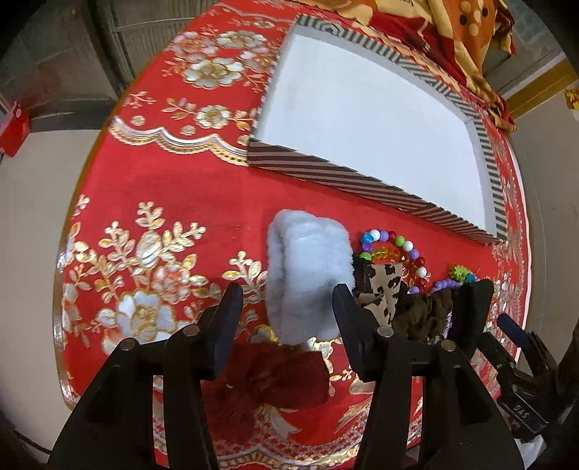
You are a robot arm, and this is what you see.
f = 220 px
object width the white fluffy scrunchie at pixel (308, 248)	5.4 centimeters
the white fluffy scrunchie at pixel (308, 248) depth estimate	12.1 centimeters
